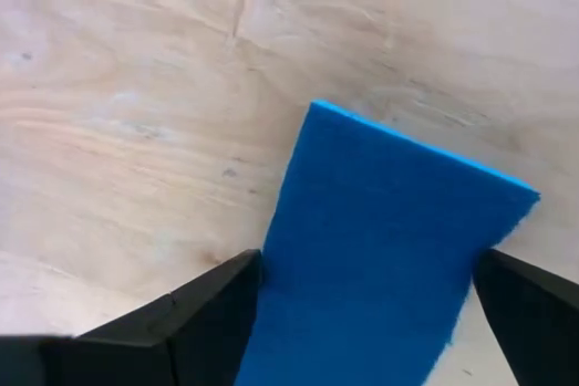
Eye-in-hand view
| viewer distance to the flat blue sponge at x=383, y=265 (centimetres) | 10.7 |
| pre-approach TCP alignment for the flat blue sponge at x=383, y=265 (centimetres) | right by 0.5, down by 0.0 |
